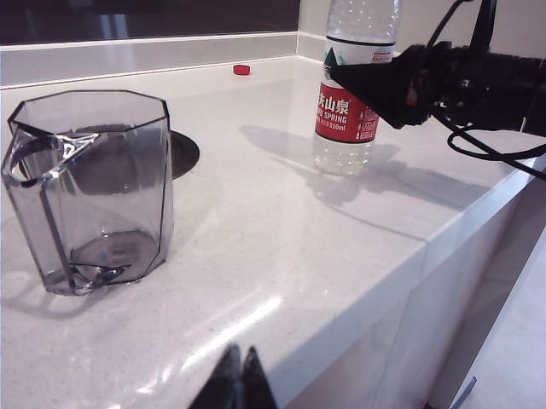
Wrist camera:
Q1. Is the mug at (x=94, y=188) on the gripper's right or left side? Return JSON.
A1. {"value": "left"}

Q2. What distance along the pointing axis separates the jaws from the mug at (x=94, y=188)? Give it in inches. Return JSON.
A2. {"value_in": 4.1}

